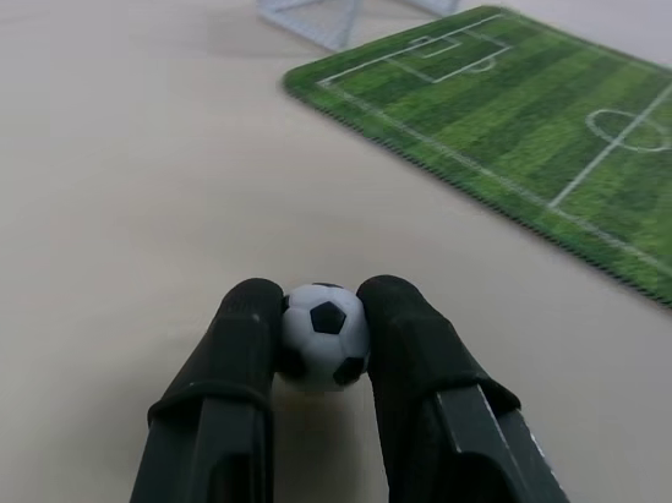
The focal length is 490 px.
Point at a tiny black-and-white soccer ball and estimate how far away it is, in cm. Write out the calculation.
Pixel: (324, 323)
Opposite edges: (320, 390), (330, 285)
Apparent size = √((330 − 320)² + (390 − 285)²) = 105 px
Real size ≈ 2.0 cm
Distance = focal length × real size ÷ apparent size = 490 × 2.0 ÷ 105 = 9.3 cm
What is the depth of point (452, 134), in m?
0.190
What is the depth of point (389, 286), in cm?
9.0
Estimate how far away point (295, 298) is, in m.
0.091
